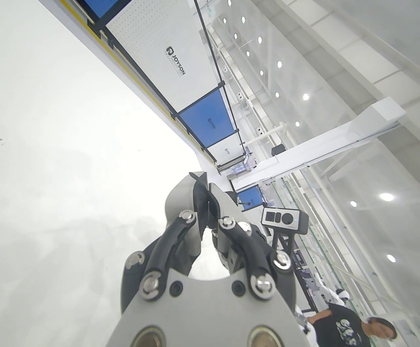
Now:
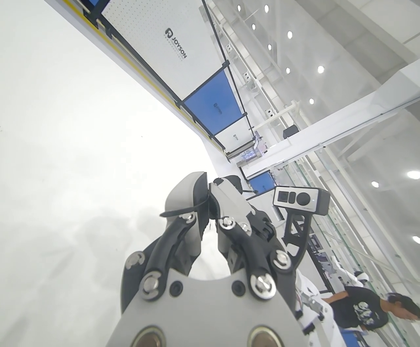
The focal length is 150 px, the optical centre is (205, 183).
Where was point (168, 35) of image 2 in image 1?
[169, 53]
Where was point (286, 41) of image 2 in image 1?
[276, 69]
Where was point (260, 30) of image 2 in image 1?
[253, 57]
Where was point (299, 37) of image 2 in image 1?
[287, 67]
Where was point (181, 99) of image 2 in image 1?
[177, 111]
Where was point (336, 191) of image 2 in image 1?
[318, 208]
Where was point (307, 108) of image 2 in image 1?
[294, 130]
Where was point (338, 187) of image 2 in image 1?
[321, 205]
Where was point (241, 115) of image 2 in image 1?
[233, 131]
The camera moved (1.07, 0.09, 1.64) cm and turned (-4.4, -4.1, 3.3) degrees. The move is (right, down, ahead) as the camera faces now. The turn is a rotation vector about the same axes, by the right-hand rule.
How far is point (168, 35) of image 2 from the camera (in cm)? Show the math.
Same point in image 1: (169, 53)
Lens distortion: small
Without the rotation = (169, 53) rotated by (4.4, 4.1, -3.3) degrees = (170, 36)
Disparity in x = 170 − 168 = 2 px, too small to triangulate
Depth ≈ 149.6 cm
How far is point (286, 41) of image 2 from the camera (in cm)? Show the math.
Same point in image 1: (276, 69)
Lens distortion: too large to triangulate
Depth ≈ 363.2 cm
